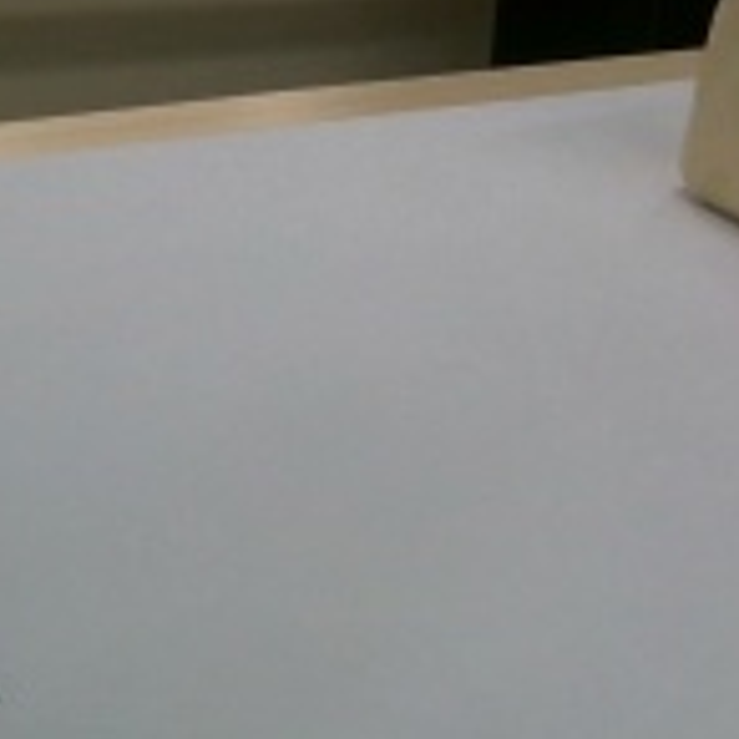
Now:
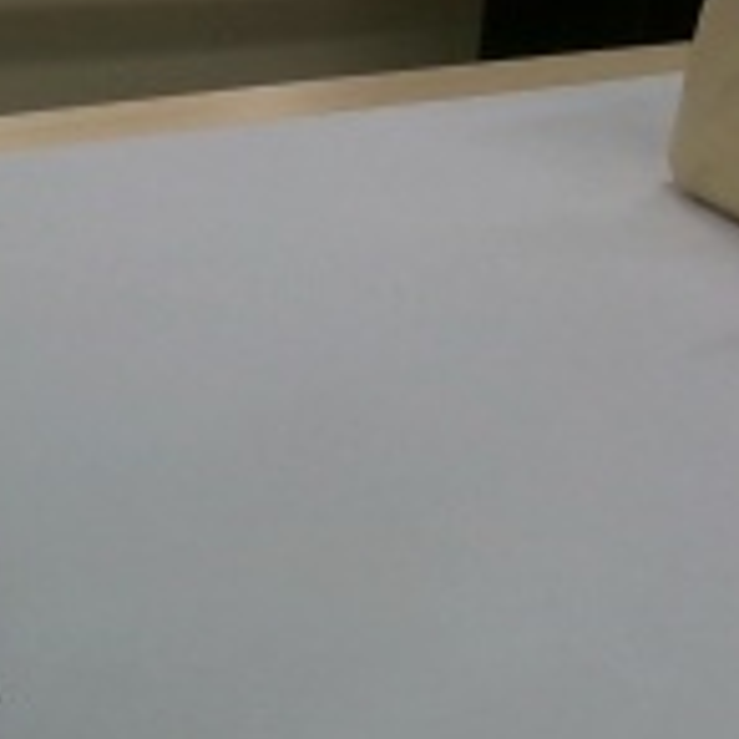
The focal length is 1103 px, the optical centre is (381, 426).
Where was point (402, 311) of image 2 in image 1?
[413, 316]
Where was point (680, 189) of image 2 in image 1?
[692, 196]
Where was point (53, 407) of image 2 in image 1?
[66, 410]
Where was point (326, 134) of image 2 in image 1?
[338, 140]
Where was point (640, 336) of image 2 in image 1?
[650, 342]
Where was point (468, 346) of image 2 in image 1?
[479, 351]
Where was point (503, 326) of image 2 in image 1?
[514, 331]
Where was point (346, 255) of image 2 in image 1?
[358, 260]
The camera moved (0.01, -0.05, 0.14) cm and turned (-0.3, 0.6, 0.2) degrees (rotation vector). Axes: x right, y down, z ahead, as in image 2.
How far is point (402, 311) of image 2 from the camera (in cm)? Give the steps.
Same point in image 1: (413, 316)
Lens distortion: small
With the camera's turn undone = (413, 316) rotated by (0.3, -0.6, -0.2) degrees = (401, 310)
Parallax in x = 401 − 402 = -1 px, too small to triangulate
Depth by eye ≈ 35.9 cm
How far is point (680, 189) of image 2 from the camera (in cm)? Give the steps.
Same point in image 1: (692, 196)
Lens distortion: small
With the camera's turn undone = (692, 196) rotated by (0.3, -0.6, -0.2) degrees = (679, 190)
Parallax in x = 679 − 680 = -1 px, too small to triangulate
Depth by eye ≈ 47.5 cm
